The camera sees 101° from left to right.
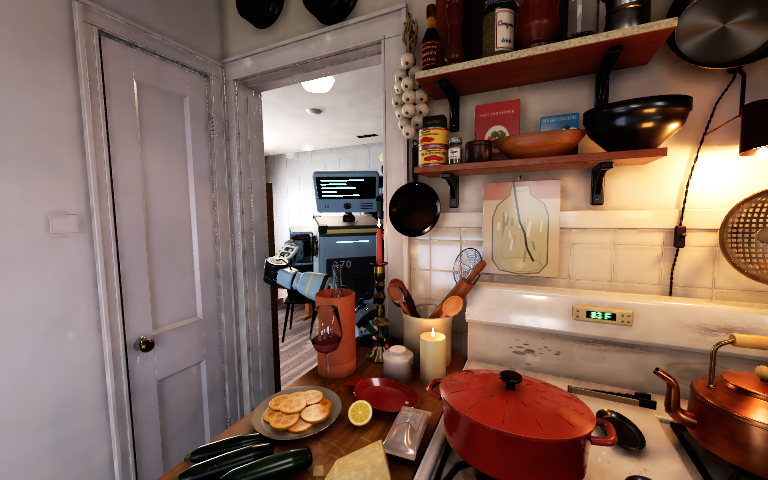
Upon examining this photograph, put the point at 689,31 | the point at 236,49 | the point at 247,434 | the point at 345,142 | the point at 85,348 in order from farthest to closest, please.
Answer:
the point at 345,142 → the point at 236,49 → the point at 85,348 → the point at 689,31 → the point at 247,434

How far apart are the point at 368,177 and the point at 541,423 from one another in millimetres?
1187

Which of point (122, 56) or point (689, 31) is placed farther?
point (122, 56)

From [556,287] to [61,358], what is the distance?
1.602m

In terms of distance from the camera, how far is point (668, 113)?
710 mm

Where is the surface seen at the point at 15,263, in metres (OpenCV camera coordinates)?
(-1.077, 0.069, 0.927)

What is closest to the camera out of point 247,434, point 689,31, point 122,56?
point 247,434

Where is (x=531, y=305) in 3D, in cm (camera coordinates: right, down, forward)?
(43.8, 19.5, 94.2)

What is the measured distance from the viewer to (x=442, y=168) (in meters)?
0.963

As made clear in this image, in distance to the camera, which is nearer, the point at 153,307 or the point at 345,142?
the point at 153,307

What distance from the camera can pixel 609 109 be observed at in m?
0.755

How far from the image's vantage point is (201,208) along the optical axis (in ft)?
4.722

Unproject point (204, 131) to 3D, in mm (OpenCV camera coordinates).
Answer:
(-817, -494, 1443)

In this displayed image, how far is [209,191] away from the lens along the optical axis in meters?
1.473

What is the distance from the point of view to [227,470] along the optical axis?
23.43 inches

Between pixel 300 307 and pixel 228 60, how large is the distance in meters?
3.819

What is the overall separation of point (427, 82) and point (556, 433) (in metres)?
0.916

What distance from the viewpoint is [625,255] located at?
3.013ft

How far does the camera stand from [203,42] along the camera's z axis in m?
1.431

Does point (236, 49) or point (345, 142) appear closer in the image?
point (236, 49)

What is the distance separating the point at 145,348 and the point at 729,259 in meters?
1.809

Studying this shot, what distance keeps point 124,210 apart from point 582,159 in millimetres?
1509

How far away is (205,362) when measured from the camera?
1475mm
